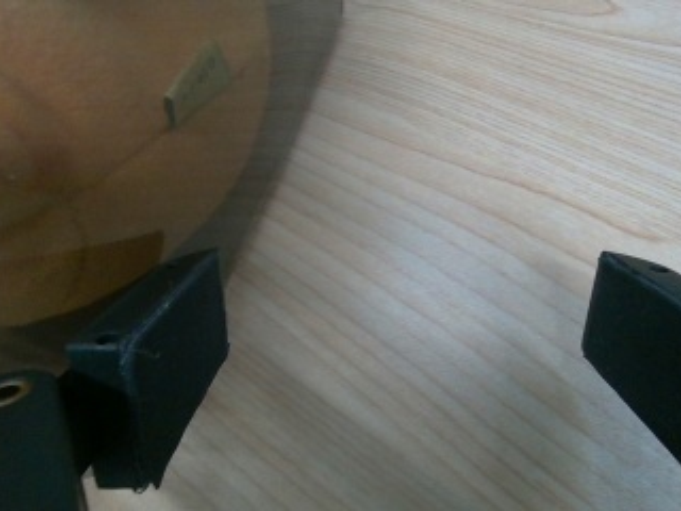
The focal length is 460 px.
How far away from the viewer does the spot at (367, 484) sit in m?
Answer:
0.102
How far away from the viewer does the spot at (90, 390) sit in m?
Answer:
0.063
How far away from the viewer does the spot at (403, 326) sit in m?
Answer:
0.119
